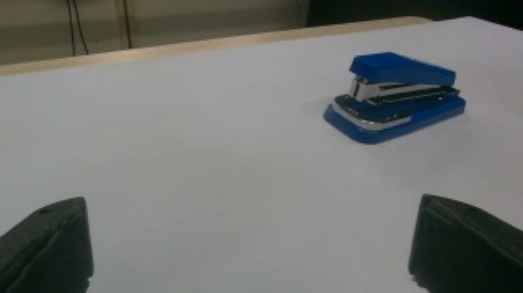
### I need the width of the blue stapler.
67mm.

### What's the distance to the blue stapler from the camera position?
291mm.

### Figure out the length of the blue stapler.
113mm.

